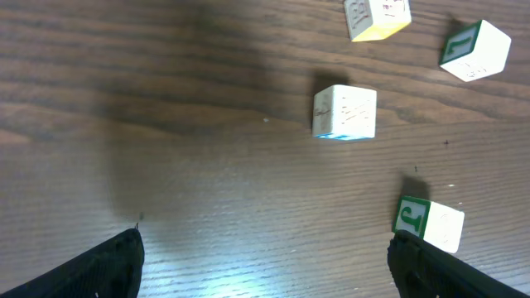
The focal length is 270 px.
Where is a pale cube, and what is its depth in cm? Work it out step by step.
Pixel: (474, 58)
Edges: (451, 36), (503, 68)
Span in pixels = sqrt((503 - 451)^2 + (68 - 36)^2) = 61 px
Actual span: about 4.5 cm
Distance from the camera = focal length * actual span / span in pixels = 270 * 4.5 / 61 = 19.9 cm
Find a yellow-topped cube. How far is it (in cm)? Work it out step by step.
Pixel: (378, 17)
Edges: (347, 20), (411, 20)
Span in pixels = 411 - 347 = 64 px
Actual span: about 4.2 cm
Distance from the camera = focal length * actual span / span in pixels = 270 * 4.2 / 64 = 17.7 cm
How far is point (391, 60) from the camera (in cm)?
21.0
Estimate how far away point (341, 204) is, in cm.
19.3
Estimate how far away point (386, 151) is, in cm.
20.5
